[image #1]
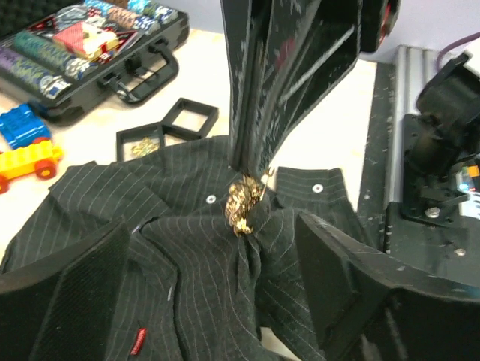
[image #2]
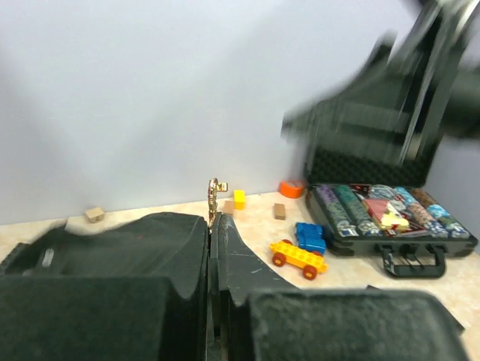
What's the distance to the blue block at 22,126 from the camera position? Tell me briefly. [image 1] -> The distance from the camera to the blue block at 22,126 is 44.3 centimeters.
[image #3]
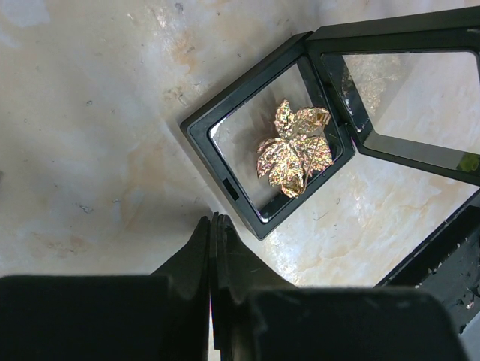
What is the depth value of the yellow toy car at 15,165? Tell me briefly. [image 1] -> Along the camera's viewing axis, the yellow toy car at 15,165 is 41.3 centimeters out.
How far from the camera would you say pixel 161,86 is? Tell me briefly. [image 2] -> Measured from the camera, pixel 161,86 is 64.4 centimeters away.
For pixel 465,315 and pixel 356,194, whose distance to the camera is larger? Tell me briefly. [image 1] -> From the camera's viewpoint, the farther of pixel 465,315 and pixel 356,194 is pixel 356,194.
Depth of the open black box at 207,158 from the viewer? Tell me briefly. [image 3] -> Along the camera's viewing axis, the open black box at 207,158 is 13.4 centimeters out.
